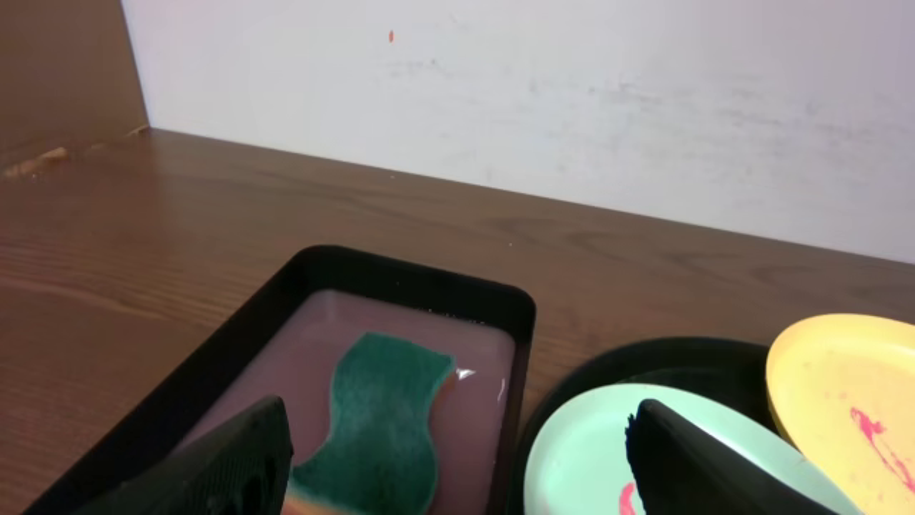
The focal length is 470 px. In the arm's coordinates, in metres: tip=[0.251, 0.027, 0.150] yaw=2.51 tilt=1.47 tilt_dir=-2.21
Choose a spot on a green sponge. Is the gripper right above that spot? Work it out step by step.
Green sponge: at (369, 472)
Where the gripper would land: below the image
Error right in the image: about -0.027 m
Error up in the image: about 0.074 m
Image right, in the arm's axes = (cos(yaw), sin(yaw)) = (cos(2.51), sin(2.51)) = (-0.807, 0.590)
Image up, in the arm's axes = (-sin(yaw), cos(yaw)) = (-0.590, -0.807)
Move = error right * image right + error up * image up = -0.027 * (-0.807, 0.590) + 0.074 * (-0.590, -0.807) = (-0.022, -0.076) m
Target = tip + move = (0.251, 0.027) + (-0.022, -0.076) = (0.229, -0.049) m
Length of the move = sqrt((-0.022)^2 + (-0.076)^2) = 0.079 m
Lined up (within 0.02 m)? 0.079 >= 0.02, so no
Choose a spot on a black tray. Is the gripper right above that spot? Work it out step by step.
Black tray: at (338, 269)
Where the gripper would land: below the image
Error right in the image: about -0.083 m
Error up in the image: about 0.252 m
Image right, in the arm's axes = (cos(yaw), sin(yaw)) = (cos(2.51), sin(2.51)) = (-0.807, 0.590)
Image up, in the arm's axes = (-sin(yaw), cos(yaw)) = (-0.590, -0.807)
Move = error right * image right + error up * image up = -0.083 * (-0.807, 0.590) + 0.252 * (-0.590, -0.807) = (-0.082, -0.252) m
Target = tip + move = (0.251, 0.027) + (-0.082, -0.252) = (0.169, -0.225) m
Length of the move = sqrt((-0.082)^2 + (-0.252)^2) = 0.265 m
Lined up (within 0.02 m)? 0.265 >= 0.02, so no
